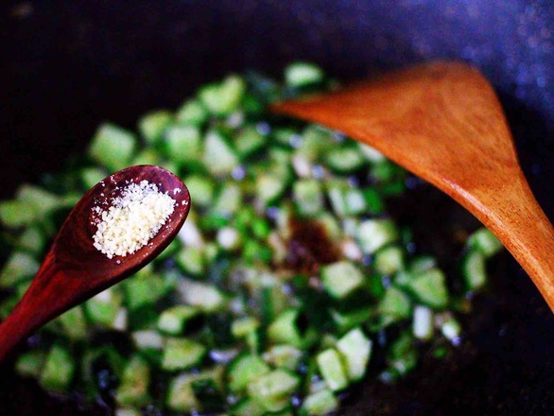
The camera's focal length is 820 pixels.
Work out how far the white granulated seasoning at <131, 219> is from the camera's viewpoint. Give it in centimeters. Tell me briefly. The camera sees the white granulated seasoning at <131, 219> at a depth of 22.5 centimeters.
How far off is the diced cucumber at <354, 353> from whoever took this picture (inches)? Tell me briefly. The range from the camera to the diced cucumber at <354, 353> is 9.9 inches.
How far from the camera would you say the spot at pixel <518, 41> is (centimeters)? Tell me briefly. In camera coordinates, the spot at pixel <518, 41> has a depth of 28.1 centimeters.
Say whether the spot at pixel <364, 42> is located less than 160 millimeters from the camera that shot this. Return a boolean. false
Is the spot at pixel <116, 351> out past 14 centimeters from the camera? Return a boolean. true
